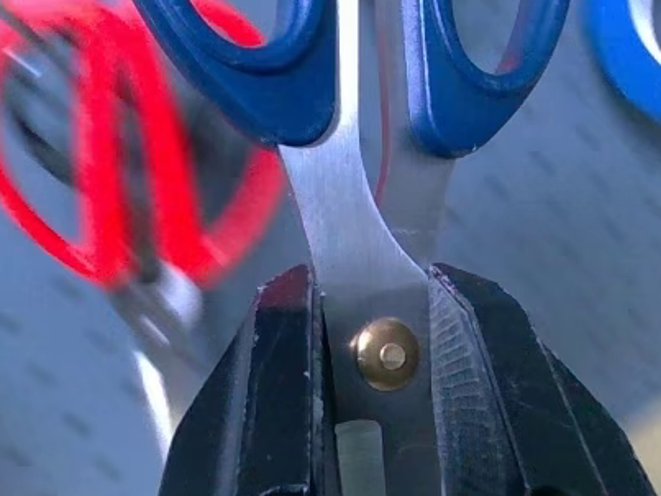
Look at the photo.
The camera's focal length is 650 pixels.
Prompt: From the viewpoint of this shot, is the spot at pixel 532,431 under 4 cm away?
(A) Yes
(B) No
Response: (B) No

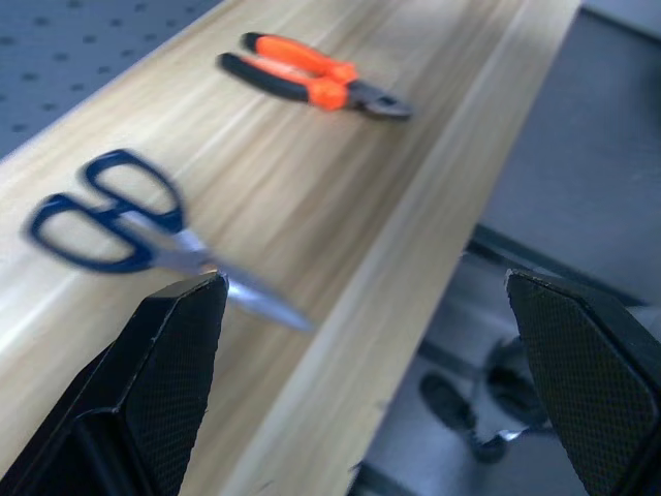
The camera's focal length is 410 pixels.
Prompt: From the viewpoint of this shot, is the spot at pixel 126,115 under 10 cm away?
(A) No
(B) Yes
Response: (A) No

